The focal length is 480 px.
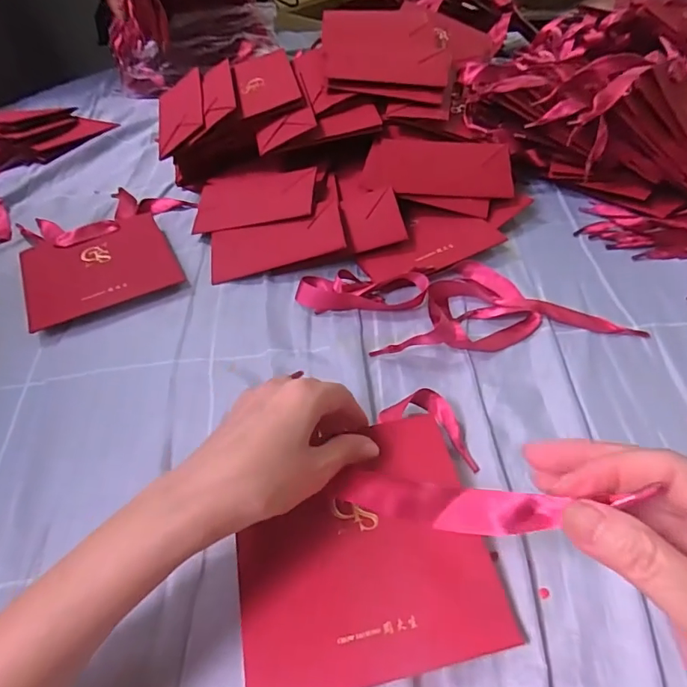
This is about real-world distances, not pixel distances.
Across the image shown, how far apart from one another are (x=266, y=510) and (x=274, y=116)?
47.1cm

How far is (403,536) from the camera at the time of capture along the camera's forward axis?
27.7 centimetres

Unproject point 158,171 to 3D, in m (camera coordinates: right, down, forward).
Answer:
(-0.262, -0.244, 0.677)

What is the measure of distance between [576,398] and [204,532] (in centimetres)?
28.1

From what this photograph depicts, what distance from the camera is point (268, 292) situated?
46.5 centimetres

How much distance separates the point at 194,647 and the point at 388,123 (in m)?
0.52

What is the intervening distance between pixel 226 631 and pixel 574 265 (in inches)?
16.86

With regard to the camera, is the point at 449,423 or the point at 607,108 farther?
the point at 607,108

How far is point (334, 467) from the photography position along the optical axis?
0.869 feet

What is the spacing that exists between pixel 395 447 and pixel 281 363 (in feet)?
0.43

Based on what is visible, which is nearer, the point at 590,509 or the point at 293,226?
the point at 590,509

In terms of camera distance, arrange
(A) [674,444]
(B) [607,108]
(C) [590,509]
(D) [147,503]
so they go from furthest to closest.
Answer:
1. (B) [607,108]
2. (A) [674,444]
3. (D) [147,503]
4. (C) [590,509]

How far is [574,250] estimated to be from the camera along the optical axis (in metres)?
0.49

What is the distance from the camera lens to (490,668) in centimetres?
24.6

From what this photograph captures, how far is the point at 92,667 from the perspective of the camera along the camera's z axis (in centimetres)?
24.7

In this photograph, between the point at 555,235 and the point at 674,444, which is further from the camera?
the point at 555,235

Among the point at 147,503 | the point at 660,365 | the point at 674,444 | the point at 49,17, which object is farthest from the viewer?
the point at 49,17

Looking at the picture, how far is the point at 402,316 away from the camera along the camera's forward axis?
435 millimetres

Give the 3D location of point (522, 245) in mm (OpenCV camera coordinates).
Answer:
(187, -102, 498)

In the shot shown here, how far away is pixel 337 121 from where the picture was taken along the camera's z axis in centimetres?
53.4

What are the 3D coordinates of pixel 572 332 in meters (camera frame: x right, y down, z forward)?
(0.194, -0.009, 0.406)

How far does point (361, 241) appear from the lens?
48.0cm

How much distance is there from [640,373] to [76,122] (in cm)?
86.5
